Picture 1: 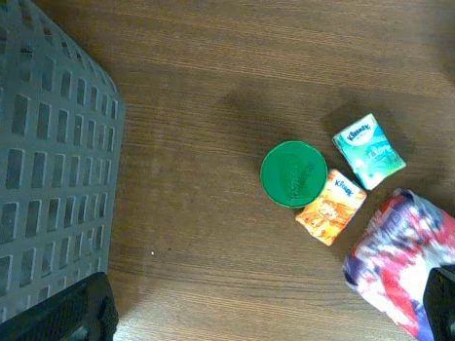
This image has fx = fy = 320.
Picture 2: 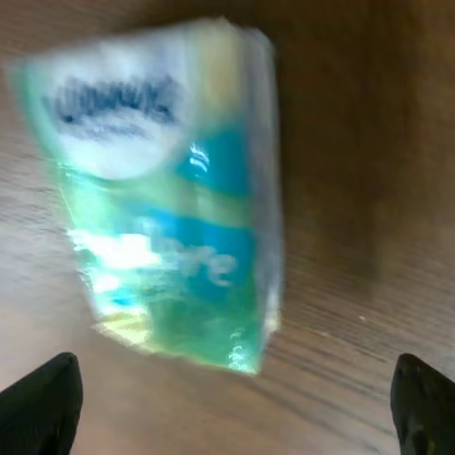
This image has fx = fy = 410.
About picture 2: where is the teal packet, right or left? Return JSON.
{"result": "left"}
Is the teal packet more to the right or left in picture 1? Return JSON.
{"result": "right"}
